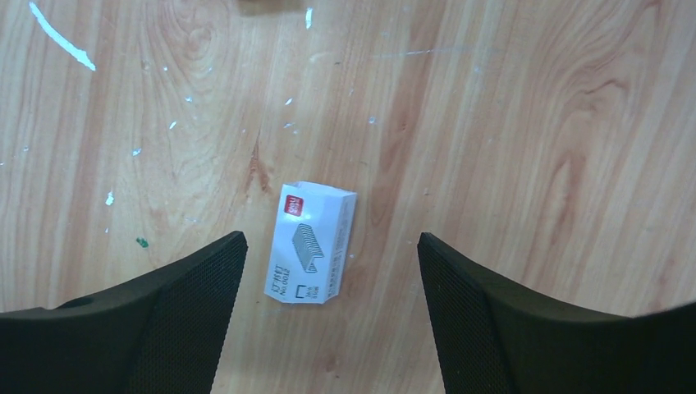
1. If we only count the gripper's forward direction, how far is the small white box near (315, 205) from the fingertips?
1.5 centimeters
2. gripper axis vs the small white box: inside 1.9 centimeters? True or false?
true
